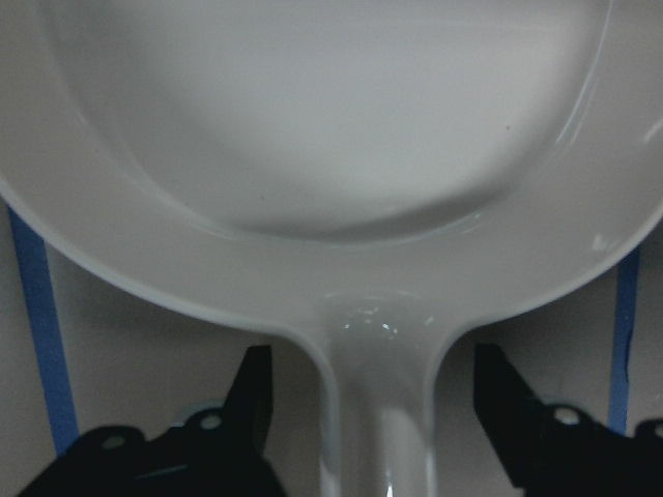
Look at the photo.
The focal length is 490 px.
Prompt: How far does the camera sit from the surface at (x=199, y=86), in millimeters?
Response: around 169 millimeters

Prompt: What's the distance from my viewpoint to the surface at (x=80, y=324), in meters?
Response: around 0.178 meters

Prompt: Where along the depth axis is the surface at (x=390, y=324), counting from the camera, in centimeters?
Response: around 15.5 centimeters

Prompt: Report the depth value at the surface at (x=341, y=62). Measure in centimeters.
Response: around 17.6 centimeters

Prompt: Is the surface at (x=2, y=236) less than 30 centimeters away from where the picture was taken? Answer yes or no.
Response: yes

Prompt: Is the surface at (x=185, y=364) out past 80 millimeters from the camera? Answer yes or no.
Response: yes

